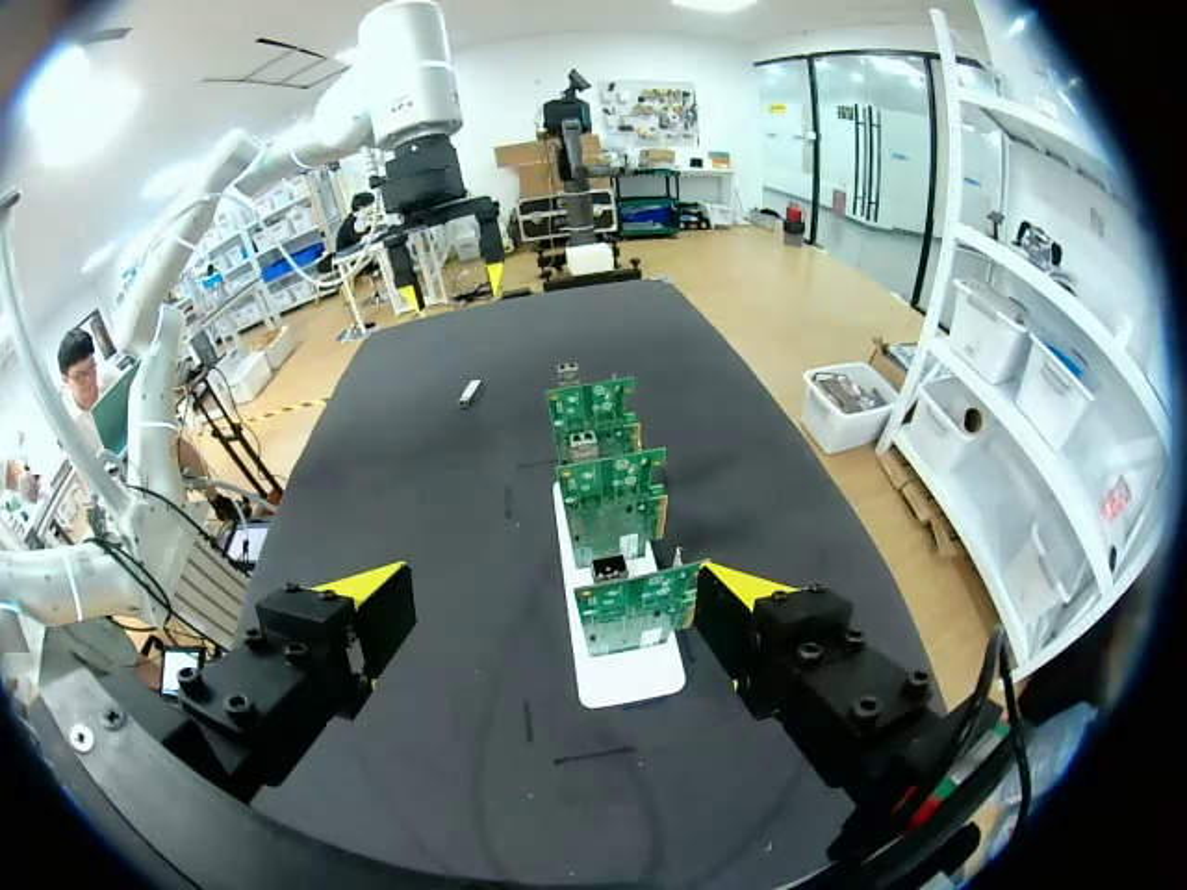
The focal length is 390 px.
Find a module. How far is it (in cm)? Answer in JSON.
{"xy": [616, 495], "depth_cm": 24.1}
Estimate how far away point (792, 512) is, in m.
0.332
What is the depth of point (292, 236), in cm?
303.9
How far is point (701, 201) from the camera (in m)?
3.782
